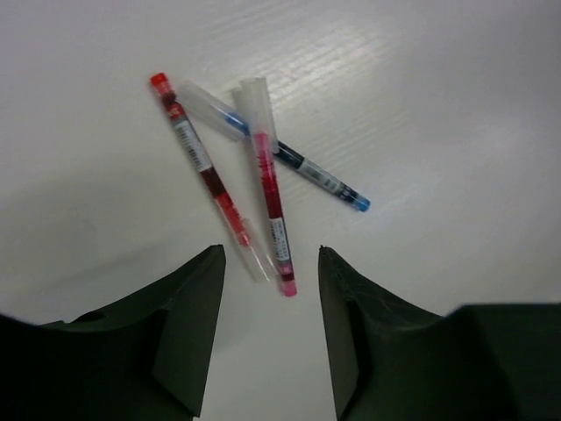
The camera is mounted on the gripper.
**How far off are the gripper fingertips from the blue pen at (197, 101)?
[1] 10.5 cm
[2] 22.9 cm
[3] 4.8 cm
[4] 2.2 cm**
1

**How far across, left or right, is the red pen at (258, 260) from the jaws? (Unit: cm)**
Left: 1.0 cm.

**I want to know how far the red pen at (258, 260) is from the camera.
[1] 46.8 cm
[2] 22.9 cm**
2

